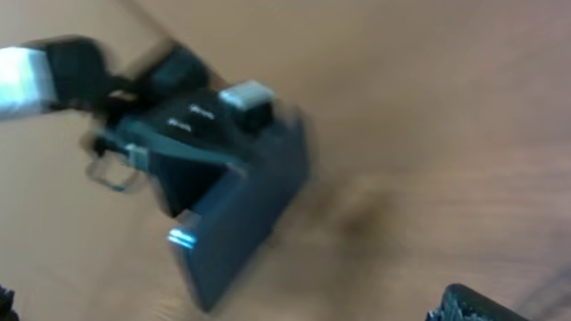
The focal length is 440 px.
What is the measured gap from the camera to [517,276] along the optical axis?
0.854 ft

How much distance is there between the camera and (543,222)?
27.0cm

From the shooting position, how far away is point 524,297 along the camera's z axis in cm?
25.1

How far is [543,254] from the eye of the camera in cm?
25.8

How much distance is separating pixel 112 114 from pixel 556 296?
34.0cm

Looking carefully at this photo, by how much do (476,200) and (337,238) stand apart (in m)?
0.123

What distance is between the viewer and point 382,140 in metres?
0.439

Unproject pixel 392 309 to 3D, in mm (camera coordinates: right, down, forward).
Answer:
(70, 100, 307)

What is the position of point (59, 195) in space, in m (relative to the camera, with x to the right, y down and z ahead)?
(-0.476, 0.074, 0.870)

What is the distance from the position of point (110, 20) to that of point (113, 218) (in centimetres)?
47.5

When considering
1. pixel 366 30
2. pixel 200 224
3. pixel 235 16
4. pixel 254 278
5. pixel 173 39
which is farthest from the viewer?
pixel 173 39

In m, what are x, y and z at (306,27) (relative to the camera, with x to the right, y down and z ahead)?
(0.039, -0.254, 0.835)

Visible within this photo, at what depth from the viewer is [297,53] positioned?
81.7cm

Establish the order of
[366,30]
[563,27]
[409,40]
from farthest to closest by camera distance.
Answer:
[366,30] > [409,40] > [563,27]

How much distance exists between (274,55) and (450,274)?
712 millimetres

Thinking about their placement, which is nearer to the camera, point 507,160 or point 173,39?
point 507,160

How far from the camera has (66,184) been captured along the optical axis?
34.68 inches

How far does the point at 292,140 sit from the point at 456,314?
0.880 feet

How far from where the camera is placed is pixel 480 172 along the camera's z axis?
1.066 feet

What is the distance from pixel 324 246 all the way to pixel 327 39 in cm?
44.2

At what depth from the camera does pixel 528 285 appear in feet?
0.831

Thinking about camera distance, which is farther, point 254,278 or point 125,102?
point 254,278
